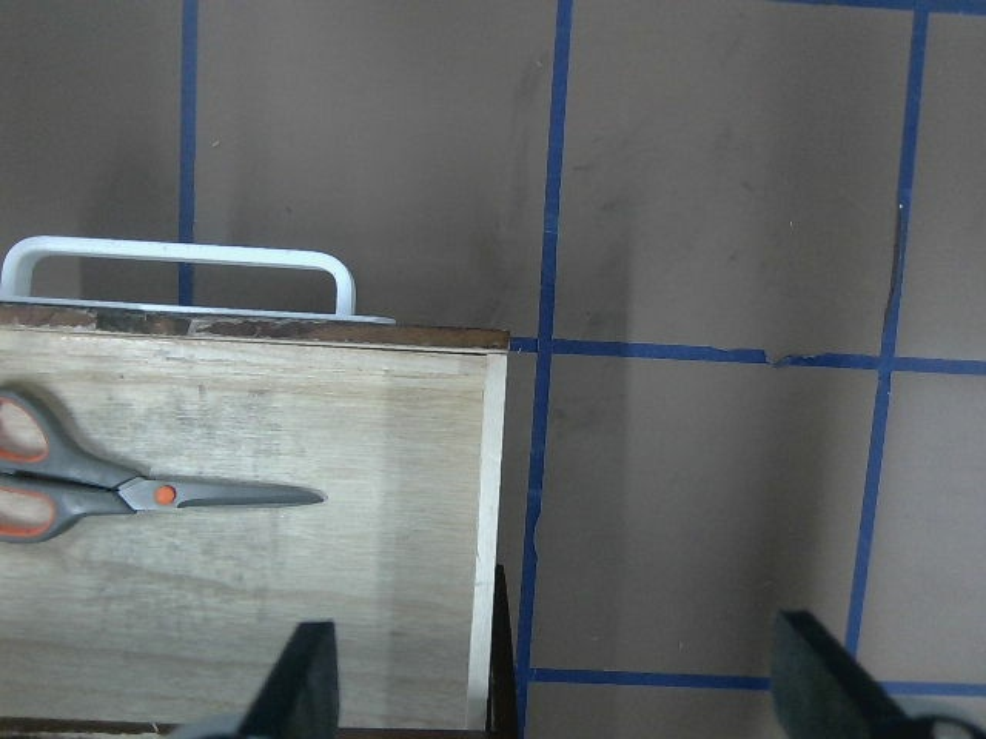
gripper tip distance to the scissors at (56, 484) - 0.320 metres
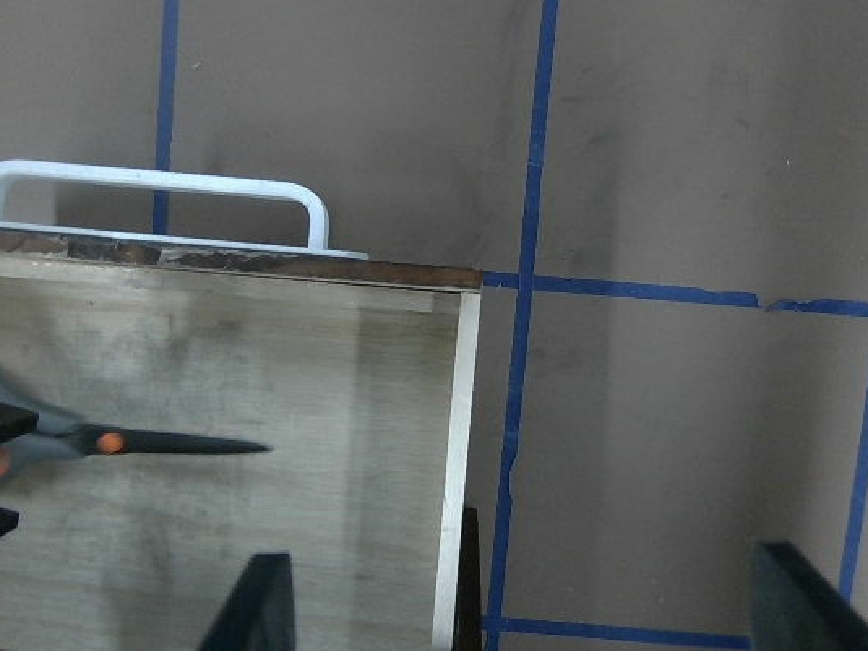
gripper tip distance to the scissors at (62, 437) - 0.312 metres
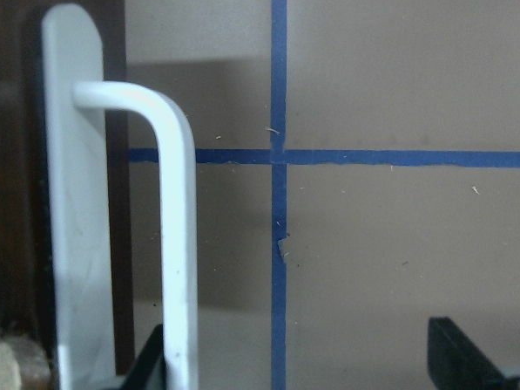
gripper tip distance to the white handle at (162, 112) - 0.098 metres
